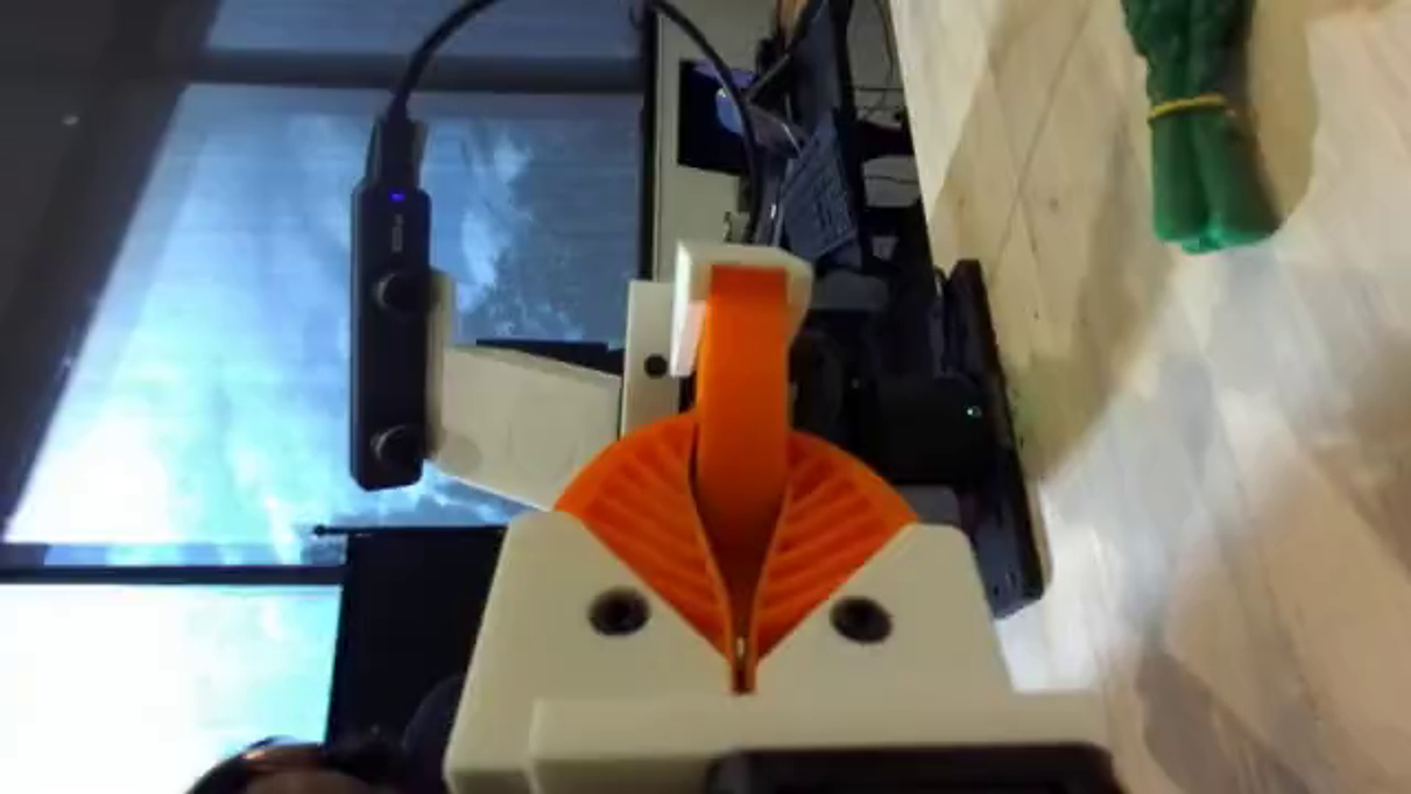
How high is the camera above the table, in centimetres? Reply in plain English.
The camera is at 18.3 centimeters.

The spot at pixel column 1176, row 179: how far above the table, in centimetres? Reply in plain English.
Its height is 2.2 centimeters.

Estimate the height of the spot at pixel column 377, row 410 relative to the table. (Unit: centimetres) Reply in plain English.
It's 29.5 centimeters up.

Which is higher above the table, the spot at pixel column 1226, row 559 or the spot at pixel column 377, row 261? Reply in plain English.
It's the spot at pixel column 377, row 261.

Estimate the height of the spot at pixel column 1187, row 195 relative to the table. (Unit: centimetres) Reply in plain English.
It's 2.0 centimeters up.

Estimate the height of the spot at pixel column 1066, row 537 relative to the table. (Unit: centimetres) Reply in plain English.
Its height is 0.0 centimeters.

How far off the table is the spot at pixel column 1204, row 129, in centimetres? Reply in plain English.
It's 1.6 centimeters up.

